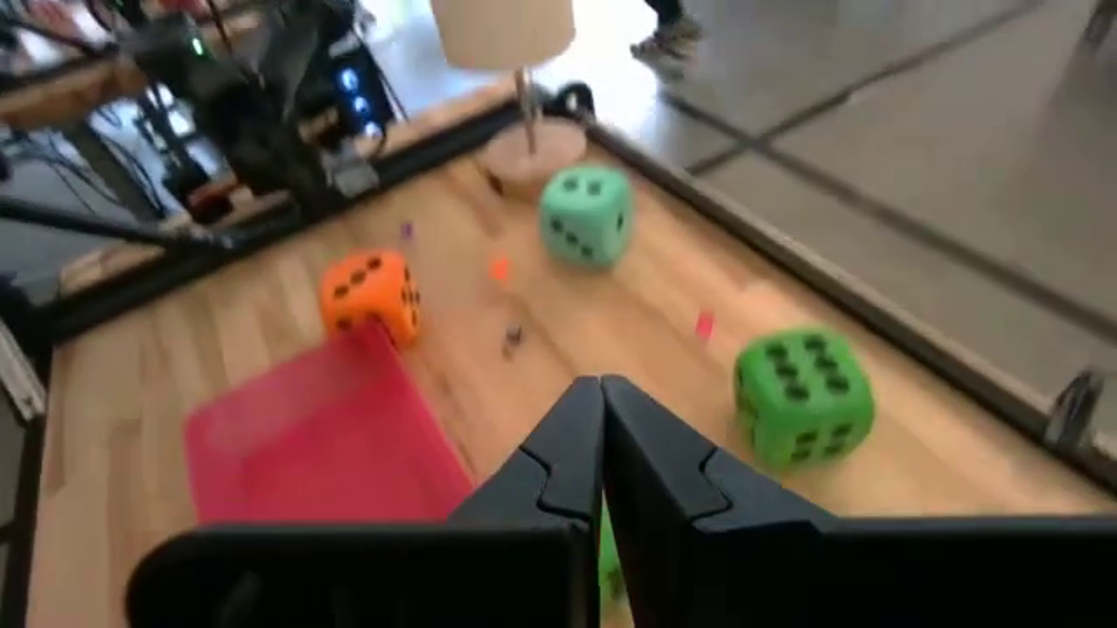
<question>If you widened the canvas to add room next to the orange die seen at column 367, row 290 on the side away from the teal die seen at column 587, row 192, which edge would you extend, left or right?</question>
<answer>Left</answer>
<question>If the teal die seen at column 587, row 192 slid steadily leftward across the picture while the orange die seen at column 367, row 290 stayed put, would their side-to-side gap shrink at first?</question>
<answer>Yes</answer>
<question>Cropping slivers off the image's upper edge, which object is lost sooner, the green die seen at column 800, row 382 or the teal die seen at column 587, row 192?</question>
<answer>The teal die</answer>
